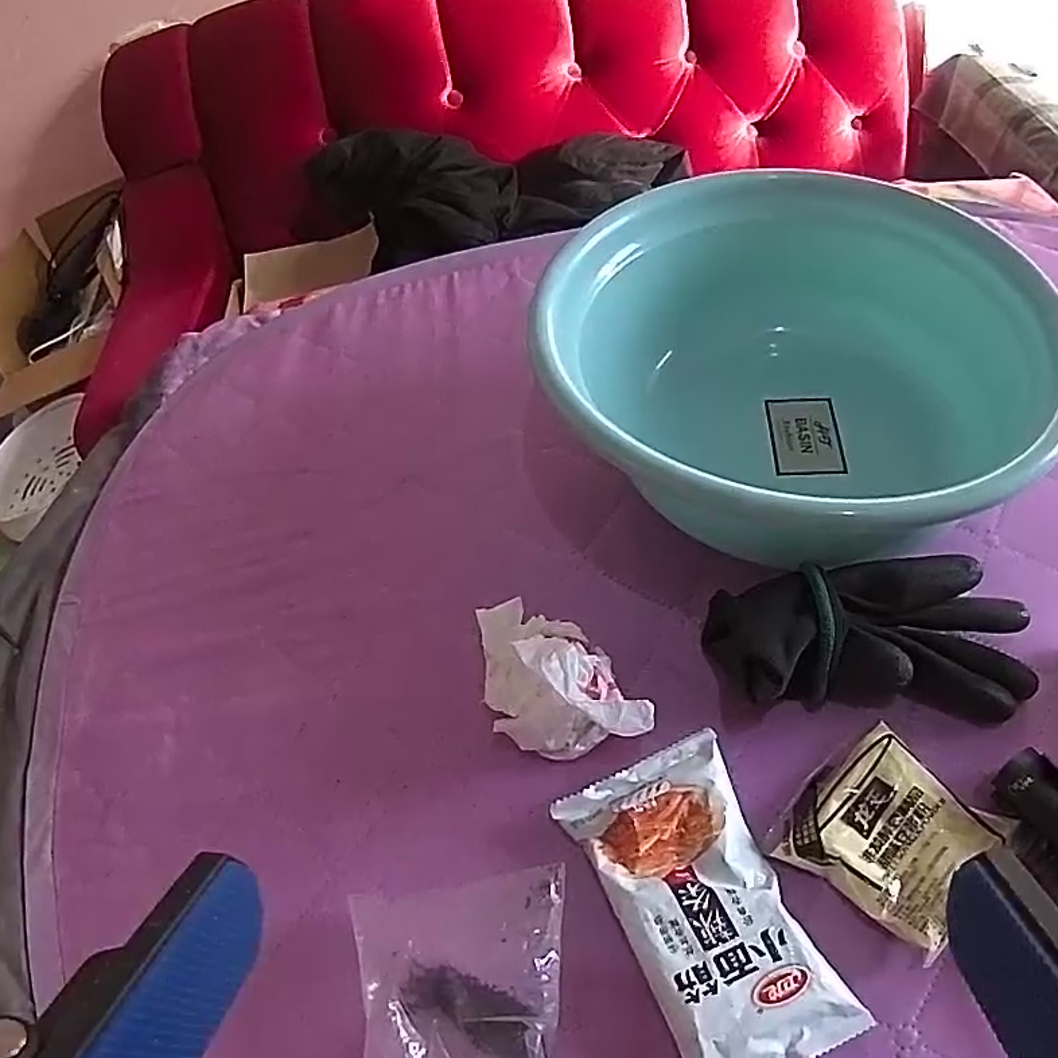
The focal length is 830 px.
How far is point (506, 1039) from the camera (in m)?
0.293
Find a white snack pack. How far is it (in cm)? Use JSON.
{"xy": [749, 1000], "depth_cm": 27.8}
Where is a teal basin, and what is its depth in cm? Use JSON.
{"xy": [824, 369], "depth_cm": 46.3}
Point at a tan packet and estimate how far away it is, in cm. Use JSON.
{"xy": [868, 824], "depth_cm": 31.5}
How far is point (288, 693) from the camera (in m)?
0.383
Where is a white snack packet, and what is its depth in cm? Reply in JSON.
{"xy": [555, 691], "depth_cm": 30.8}
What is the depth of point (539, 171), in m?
1.023
